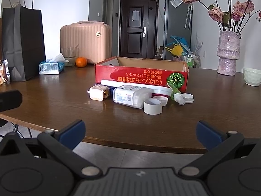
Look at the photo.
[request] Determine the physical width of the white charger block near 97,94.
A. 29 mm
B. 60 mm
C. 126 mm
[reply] B
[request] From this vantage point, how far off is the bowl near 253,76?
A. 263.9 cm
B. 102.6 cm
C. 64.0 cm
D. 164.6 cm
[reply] C
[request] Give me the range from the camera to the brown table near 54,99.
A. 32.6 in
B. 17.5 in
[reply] B
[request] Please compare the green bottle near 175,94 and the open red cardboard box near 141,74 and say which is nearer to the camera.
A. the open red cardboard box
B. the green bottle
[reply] B
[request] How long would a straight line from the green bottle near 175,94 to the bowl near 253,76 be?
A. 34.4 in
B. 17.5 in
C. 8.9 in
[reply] B
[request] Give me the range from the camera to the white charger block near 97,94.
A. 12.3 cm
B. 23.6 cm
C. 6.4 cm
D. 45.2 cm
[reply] D
